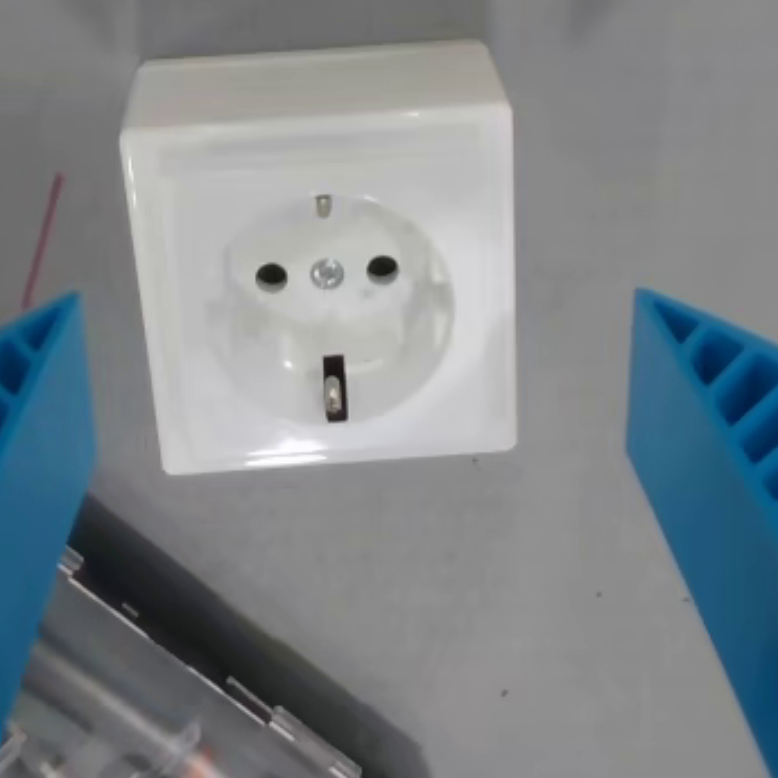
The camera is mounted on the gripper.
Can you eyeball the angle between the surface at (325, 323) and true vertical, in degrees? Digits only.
80
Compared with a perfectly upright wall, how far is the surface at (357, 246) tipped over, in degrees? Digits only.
73
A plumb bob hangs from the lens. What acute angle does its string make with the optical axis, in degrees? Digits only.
27
